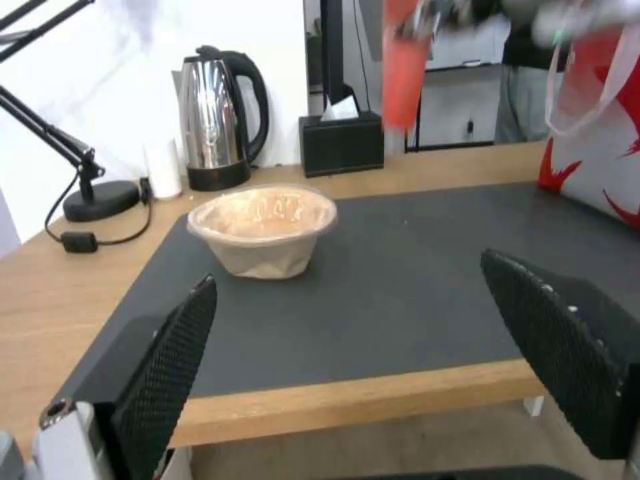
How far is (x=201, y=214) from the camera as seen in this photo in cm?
44.1

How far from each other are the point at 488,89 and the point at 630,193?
296.9 centimetres

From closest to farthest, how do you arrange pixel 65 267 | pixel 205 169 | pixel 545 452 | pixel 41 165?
1. pixel 65 267
2. pixel 205 169
3. pixel 41 165
4. pixel 545 452

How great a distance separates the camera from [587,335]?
78 millimetres

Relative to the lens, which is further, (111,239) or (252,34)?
(252,34)

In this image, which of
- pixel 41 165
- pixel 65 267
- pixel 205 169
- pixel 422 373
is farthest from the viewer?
pixel 41 165

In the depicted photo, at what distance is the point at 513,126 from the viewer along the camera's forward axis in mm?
1285

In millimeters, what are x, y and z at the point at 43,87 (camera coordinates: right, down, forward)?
(-681, -293, 791)

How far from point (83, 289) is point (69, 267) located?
8.1 cm

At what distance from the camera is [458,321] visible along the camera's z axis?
0.350 meters

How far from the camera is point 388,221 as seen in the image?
0.564m

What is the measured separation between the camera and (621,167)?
0.464 m

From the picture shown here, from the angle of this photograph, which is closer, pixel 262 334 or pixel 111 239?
pixel 262 334

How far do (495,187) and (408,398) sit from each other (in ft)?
1.649

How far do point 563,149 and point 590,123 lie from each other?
0.074 meters

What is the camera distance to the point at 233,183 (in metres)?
0.764

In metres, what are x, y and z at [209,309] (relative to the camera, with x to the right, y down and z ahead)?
(-0.039, 0.017, 0.114)

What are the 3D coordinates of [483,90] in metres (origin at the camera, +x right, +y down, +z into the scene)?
(1.544, -1.086, 3.014)

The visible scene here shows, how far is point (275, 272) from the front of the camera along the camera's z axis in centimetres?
40.8

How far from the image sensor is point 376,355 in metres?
0.315

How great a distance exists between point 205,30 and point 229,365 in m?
0.686

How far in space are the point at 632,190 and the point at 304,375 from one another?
1.694 feet

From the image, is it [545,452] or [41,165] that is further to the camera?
[545,452]
